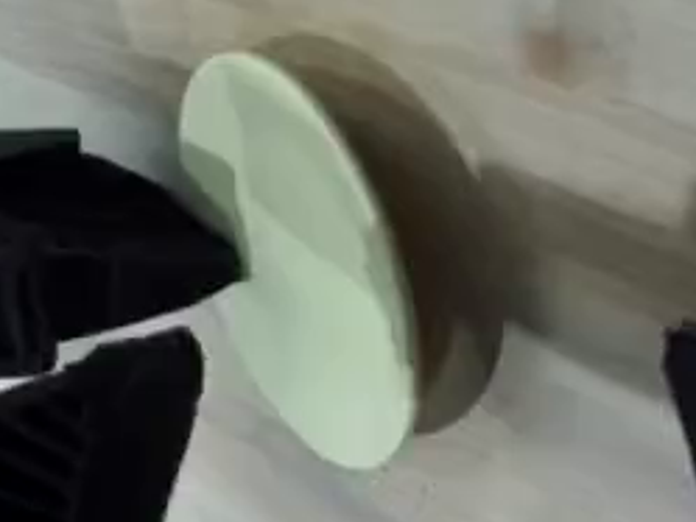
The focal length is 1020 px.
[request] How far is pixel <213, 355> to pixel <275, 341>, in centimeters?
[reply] Best guess: 5.5cm.
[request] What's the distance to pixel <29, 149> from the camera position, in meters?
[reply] 0.315m.
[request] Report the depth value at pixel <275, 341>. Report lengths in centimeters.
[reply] Pixel <275, 341> sits about 30.1cm away.
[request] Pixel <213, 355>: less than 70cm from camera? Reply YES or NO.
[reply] YES.
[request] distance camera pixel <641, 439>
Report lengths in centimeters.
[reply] Its depth is about 22.7cm.
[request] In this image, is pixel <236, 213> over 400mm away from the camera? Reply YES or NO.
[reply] NO.
